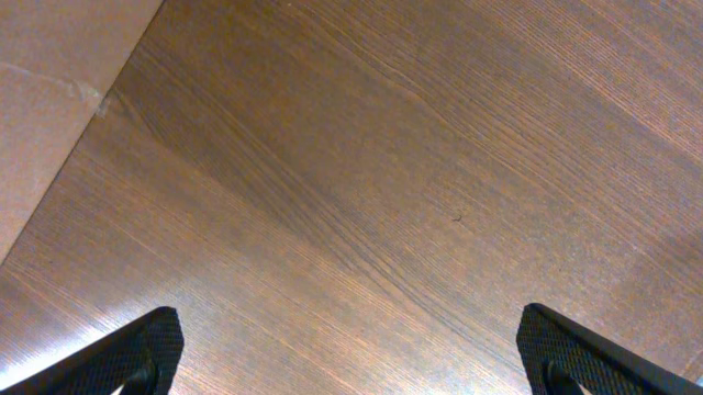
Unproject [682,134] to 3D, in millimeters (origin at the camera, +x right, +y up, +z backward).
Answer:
(314, 61, -336)

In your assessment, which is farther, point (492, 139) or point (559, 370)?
point (492, 139)

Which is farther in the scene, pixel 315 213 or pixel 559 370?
pixel 315 213

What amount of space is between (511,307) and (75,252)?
44.1cm

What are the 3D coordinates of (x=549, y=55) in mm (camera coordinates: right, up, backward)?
(187, 136, -337)

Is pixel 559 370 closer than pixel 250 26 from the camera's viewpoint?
Yes

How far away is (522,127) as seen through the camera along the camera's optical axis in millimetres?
340

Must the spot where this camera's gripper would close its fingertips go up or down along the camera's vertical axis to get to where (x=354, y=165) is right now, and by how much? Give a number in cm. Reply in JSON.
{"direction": "up", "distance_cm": 6.6}

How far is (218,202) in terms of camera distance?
1.155 ft

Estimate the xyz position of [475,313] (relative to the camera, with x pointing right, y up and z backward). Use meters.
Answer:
(0.119, -0.113, -0.350)

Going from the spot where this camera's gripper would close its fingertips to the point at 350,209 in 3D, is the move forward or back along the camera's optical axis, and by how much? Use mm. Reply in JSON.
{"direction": "forward", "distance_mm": 253}

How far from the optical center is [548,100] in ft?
1.11

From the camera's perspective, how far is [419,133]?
34.4 centimetres

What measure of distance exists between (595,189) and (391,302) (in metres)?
0.23

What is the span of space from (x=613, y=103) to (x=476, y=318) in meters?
0.24

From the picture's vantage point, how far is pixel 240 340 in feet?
1.17

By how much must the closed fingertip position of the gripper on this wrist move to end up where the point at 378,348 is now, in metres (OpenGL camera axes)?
(0.026, -0.115, -0.258)

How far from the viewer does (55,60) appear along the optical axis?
351 millimetres

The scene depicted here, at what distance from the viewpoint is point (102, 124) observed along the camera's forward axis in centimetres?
35.2

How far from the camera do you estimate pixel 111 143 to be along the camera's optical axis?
35.3 cm

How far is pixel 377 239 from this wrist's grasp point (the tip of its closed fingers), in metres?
0.26

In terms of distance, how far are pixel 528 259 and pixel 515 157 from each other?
0.10 meters

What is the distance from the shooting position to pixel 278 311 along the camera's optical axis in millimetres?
355

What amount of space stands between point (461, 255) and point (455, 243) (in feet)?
0.04
